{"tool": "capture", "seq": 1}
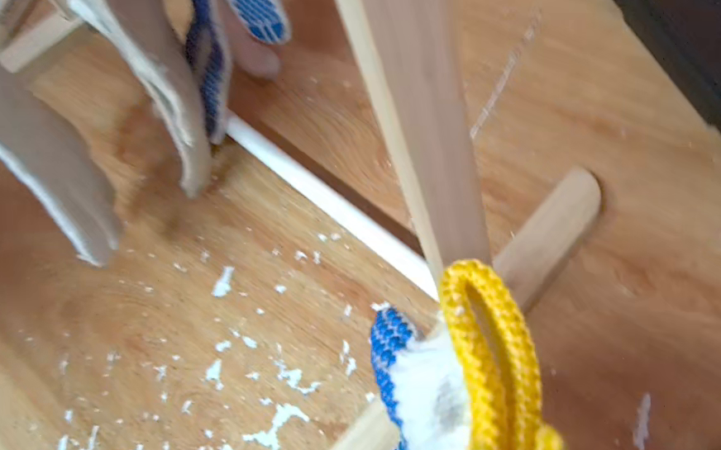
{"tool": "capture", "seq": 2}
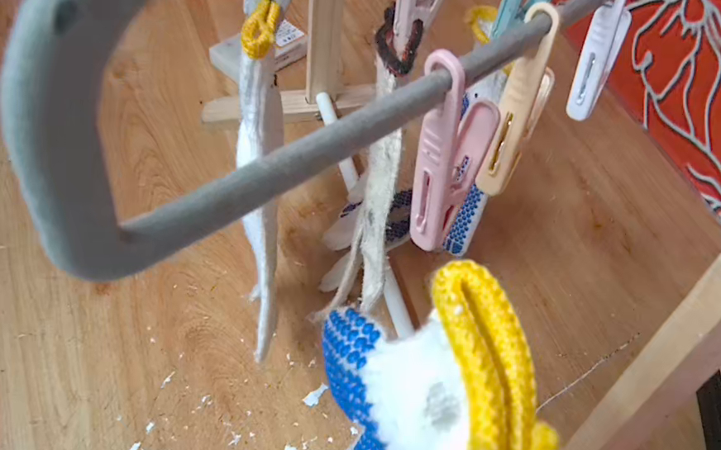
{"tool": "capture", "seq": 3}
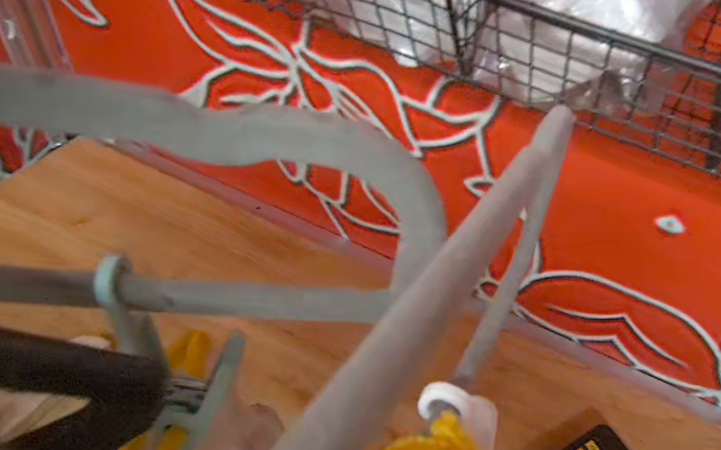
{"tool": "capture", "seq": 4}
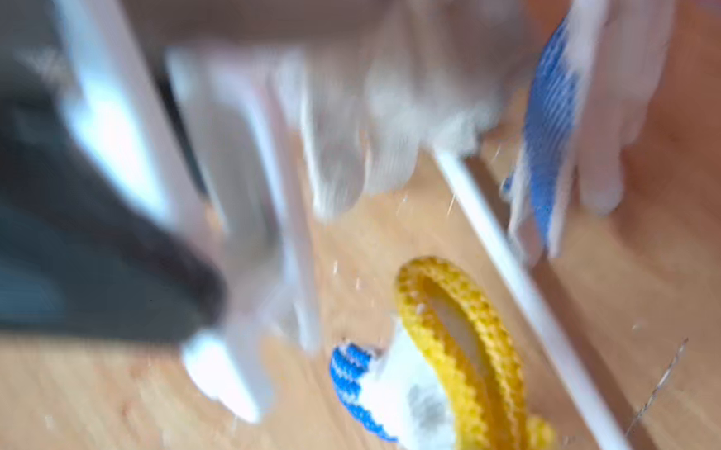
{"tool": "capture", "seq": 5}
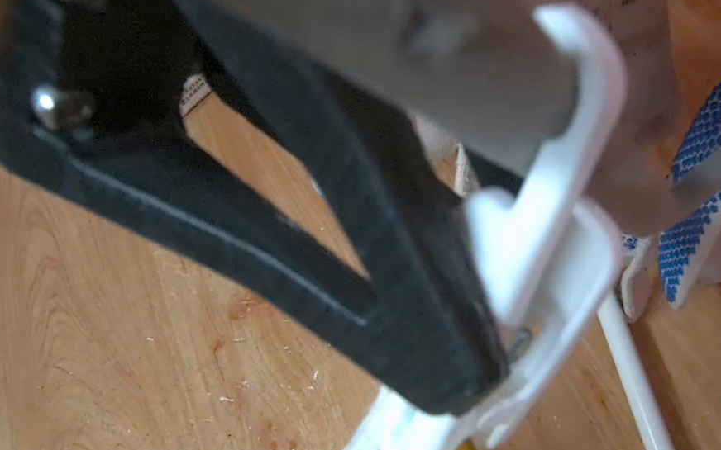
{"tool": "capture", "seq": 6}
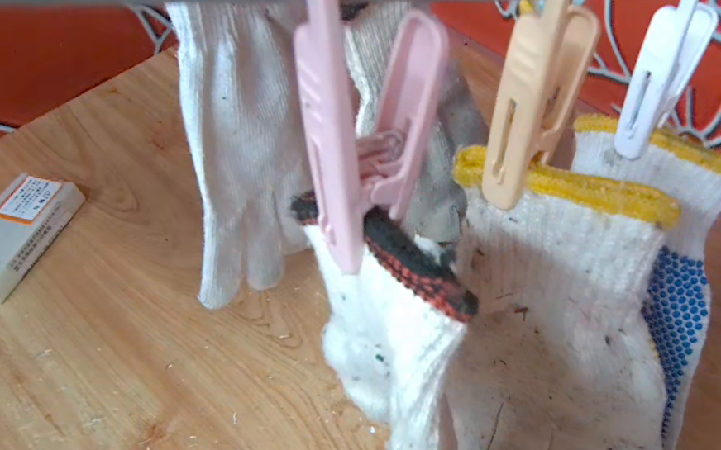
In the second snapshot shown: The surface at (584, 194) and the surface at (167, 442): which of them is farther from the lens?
surface at (584, 194)
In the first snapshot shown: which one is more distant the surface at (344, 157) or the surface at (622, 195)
surface at (344, 157)
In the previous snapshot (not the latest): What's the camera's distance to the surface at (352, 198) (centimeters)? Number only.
7
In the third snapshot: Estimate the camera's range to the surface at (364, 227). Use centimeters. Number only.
55
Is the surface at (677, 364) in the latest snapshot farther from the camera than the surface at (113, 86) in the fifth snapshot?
Yes
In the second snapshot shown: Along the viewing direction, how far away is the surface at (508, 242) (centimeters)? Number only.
52
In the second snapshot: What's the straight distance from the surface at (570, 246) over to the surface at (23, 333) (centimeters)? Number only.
44
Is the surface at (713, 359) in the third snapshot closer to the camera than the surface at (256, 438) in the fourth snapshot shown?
No
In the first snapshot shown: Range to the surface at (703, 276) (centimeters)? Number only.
28
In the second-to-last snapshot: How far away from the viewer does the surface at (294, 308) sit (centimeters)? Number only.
8
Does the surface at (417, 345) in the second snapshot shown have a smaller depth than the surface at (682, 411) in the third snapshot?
Yes
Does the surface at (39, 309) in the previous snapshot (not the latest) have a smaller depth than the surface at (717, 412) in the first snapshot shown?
No
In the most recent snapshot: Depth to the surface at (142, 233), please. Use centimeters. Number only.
48
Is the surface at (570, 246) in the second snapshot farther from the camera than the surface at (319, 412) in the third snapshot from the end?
Yes
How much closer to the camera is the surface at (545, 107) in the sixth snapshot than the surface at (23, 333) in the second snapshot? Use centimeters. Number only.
28
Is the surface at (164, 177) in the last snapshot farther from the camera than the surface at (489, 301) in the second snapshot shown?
Yes
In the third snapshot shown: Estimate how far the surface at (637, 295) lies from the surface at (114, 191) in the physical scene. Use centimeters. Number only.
50
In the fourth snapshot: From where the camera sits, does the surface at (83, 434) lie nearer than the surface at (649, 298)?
No
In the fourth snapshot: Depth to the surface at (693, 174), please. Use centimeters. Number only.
32
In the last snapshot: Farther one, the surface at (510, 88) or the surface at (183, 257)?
surface at (183, 257)
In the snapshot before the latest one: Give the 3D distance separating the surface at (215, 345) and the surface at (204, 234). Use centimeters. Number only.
30
